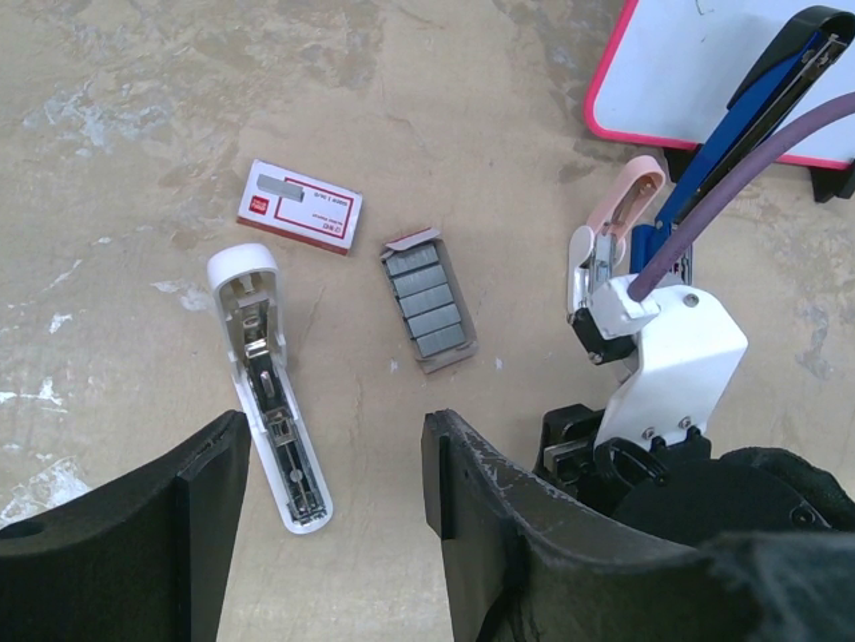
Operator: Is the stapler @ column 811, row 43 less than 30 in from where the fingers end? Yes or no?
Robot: yes
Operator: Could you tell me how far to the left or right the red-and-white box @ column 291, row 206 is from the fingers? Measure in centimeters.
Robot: 4.0 cm left
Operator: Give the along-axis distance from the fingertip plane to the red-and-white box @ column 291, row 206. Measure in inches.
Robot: ~7.8 in
